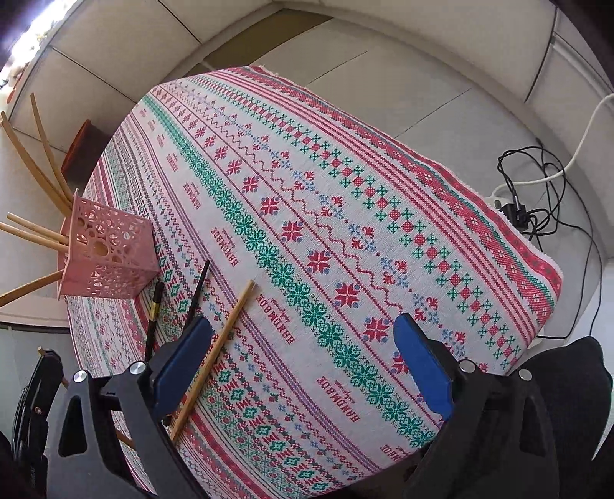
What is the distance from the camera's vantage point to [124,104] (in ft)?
2.268

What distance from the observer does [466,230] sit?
124 mm

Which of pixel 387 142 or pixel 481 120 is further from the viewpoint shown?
pixel 481 120

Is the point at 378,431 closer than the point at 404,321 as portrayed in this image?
No

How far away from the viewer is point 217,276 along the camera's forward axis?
7.15 inches

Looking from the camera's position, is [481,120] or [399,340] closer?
[399,340]

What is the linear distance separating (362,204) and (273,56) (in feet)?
2.604

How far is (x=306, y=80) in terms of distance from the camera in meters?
0.524

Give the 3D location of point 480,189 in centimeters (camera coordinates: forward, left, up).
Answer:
(34.4, -33.6, 12.2)

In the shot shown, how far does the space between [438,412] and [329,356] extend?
8.8cm

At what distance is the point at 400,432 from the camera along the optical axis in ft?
0.377

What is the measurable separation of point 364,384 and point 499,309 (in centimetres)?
9.9

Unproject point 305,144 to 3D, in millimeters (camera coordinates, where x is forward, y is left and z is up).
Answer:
(173, -2, 86)

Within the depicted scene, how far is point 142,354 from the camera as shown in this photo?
20.5 cm

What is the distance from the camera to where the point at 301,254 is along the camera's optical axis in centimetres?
16.0

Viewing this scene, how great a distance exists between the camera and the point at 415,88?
16.47 inches

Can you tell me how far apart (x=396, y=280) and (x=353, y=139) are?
0.106 meters

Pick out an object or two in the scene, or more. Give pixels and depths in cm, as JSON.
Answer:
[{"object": "cloth", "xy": [345, 215], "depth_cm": 15.3}]
